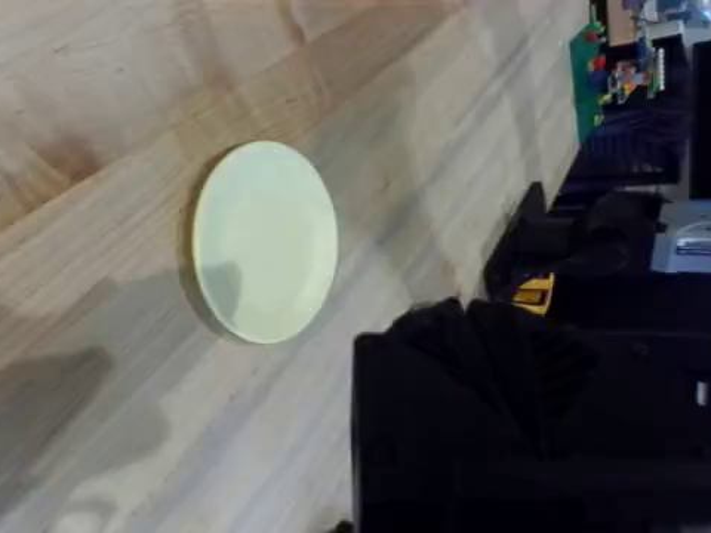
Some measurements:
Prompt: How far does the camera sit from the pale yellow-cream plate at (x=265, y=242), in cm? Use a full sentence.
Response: The distance between the lens and the pale yellow-cream plate at (x=265, y=242) is 30.9 cm.

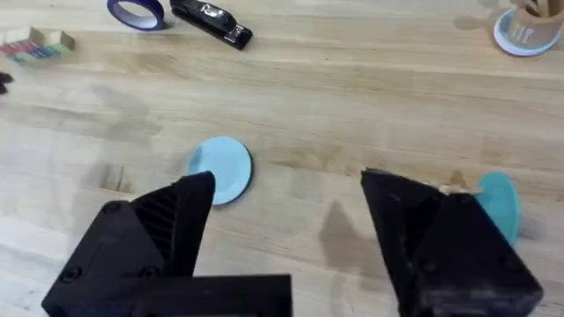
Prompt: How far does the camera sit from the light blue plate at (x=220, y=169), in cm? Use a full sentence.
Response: The distance between the lens and the light blue plate at (x=220, y=169) is 53.2 cm.

